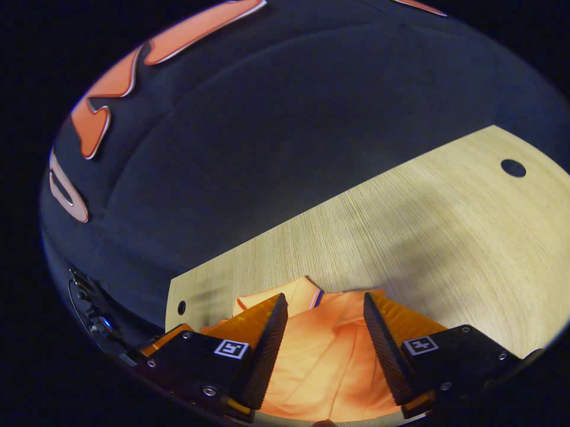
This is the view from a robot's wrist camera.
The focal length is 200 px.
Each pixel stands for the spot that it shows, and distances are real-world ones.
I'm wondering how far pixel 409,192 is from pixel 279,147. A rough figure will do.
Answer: Roughly 21 centimetres.
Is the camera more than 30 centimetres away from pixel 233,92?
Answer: no
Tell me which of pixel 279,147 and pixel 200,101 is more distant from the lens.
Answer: Pixel 279,147 is further away.
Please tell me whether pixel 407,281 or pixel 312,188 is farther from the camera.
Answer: I think pixel 312,188.
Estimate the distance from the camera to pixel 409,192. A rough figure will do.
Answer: I'd estimate 25 centimetres.
